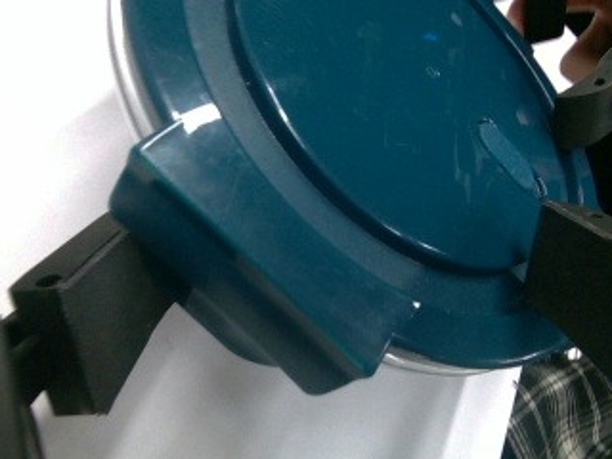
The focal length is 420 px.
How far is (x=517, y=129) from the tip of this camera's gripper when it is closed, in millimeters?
62

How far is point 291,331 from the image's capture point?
6.4cm

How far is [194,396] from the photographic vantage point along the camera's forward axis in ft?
0.38

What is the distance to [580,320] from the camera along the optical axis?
0.251 feet

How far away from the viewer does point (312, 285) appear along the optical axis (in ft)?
0.20

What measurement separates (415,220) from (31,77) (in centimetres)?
12.3

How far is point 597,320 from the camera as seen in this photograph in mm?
73

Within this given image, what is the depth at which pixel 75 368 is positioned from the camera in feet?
0.21

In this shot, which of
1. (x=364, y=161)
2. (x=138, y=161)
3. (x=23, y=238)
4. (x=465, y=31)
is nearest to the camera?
(x=138, y=161)

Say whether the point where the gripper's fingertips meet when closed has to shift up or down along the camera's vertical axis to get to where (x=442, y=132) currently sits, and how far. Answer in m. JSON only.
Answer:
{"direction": "up", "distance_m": 0.025}

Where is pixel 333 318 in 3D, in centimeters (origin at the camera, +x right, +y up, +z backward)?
(0.4, -1.3, -6.2)

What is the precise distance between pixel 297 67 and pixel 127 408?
9.2cm

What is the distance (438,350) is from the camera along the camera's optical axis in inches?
3.06

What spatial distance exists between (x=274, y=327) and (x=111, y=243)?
0.03 m

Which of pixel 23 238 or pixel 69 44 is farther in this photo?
pixel 69 44

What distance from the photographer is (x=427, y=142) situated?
0.308 feet

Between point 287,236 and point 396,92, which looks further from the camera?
point 396,92

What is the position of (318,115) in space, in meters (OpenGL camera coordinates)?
(0.002, 0.022, -0.079)

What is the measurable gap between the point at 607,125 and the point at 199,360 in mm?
155

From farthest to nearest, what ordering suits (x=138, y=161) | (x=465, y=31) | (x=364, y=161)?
(x=465, y=31) > (x=364, y=161) > (x=138, y=161)

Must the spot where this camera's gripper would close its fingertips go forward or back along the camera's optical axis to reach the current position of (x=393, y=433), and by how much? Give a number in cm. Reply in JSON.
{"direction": "forward", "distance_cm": 3.0}

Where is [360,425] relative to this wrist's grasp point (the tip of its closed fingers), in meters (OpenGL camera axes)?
(0.004, -0.063, -0.026)

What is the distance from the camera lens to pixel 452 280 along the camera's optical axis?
0.275 ft

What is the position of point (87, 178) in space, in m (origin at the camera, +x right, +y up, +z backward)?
(-0.064, 0.015, -0.125)

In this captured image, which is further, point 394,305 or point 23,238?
point 23,238

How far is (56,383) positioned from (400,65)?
3.77 inches
